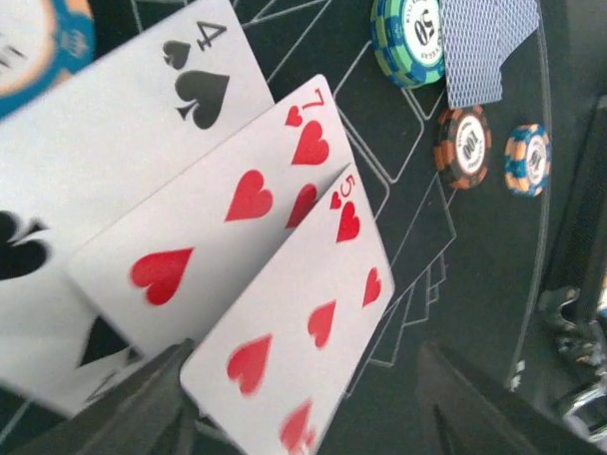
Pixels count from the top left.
[request] please estimate depth for the point at (406, 265)
[reply] about 0.166m
[request] Which one is closer to the lens, the point at (404, 114) or the point at (17, 374), in this image?
[reply] the point at (17, 374)
[request] camera distance: the point at (426, 306) less than the point at (31, 64)?
[reply] no
[request] what is distance of the point at (214, 43) to the camera
[reply] about 0.087m
[request] need distance the point at (404, 114) to the point at (214, 43)
[reply] about 0.094m
[request] I want to know how far the point at (337, 380) is from the camera.
[reply] about 0.127m
[request] Determine the distance from the point at (426, 306) to the point at (17, 374).
[reply] about 0.153m
